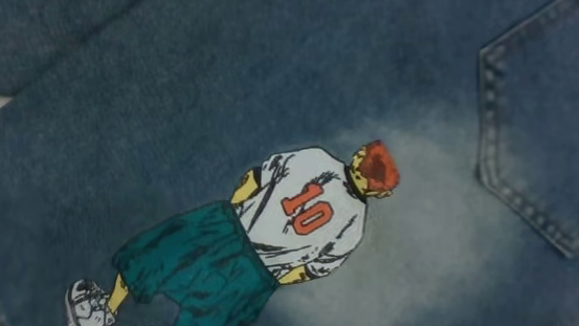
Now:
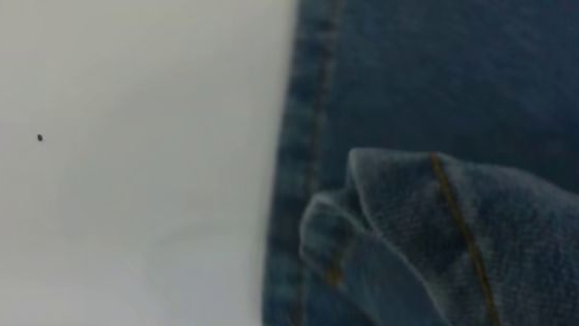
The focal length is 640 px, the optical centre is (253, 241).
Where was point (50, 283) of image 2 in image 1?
out of view
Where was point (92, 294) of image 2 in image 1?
out of view
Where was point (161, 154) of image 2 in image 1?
out of view
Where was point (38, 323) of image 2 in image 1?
out of view
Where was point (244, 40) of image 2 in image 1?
out of view
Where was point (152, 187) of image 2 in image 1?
out of view
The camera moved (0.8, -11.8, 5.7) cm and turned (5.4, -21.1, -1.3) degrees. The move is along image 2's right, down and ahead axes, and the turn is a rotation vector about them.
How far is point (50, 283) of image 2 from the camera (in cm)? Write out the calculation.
In image 1: out of view, so can't triangulate
Estimated depth ~ 26.1 cm
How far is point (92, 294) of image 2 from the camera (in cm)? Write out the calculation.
In image 1: out of view, so can't triangulate
Estimated depth ~ 25.5 cm
